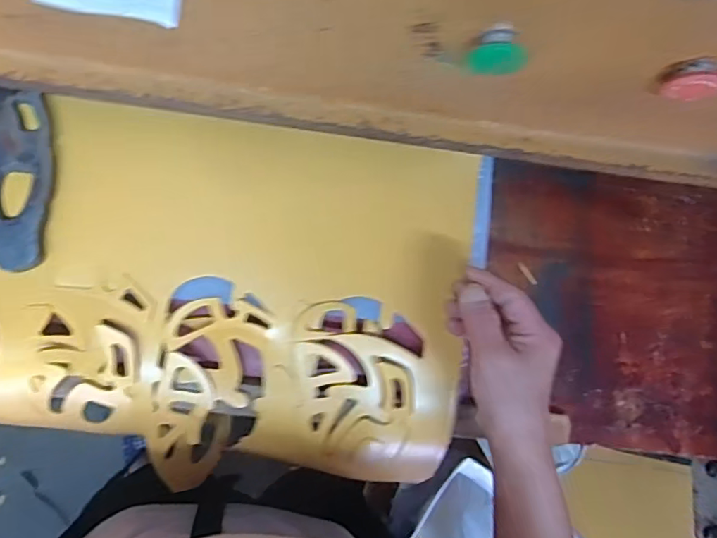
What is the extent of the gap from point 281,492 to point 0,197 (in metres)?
0.654

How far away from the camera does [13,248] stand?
0.486 m

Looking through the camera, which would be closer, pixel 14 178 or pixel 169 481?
pixel 14 178

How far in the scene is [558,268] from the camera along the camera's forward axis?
2.064 feet

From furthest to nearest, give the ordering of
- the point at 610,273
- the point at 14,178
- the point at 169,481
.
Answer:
1. the point at 610,273
2. the point at 169,481
3. the point at 14,178

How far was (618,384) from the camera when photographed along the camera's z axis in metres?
0.631

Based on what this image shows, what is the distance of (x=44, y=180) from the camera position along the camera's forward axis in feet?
1.646

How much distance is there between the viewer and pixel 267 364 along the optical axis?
21.22 inches

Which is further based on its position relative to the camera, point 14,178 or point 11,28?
point 14,178

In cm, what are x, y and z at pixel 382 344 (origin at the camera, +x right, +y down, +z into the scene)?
(2.3, 7.6, 55.5)

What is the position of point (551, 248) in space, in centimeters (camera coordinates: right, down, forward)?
(21.8, -2.3, 64.9)

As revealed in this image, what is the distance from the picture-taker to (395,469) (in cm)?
58.6

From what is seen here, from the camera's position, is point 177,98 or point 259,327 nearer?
point 177,98

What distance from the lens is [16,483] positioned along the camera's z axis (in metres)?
1.316

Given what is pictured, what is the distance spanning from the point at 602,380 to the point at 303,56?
468mm

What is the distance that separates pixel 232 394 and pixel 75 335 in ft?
0.519

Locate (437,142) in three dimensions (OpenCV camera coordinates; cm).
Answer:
(7.4, -11.9, 53.3)

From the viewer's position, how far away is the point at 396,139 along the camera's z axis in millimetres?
532

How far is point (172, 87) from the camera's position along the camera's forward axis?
0.486 metres

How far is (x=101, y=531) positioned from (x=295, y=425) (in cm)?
25.3

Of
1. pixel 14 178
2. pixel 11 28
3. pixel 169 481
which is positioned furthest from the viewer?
pixel 169 481

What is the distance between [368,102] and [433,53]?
0.321 ft

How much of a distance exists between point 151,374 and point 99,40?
300 millimetres
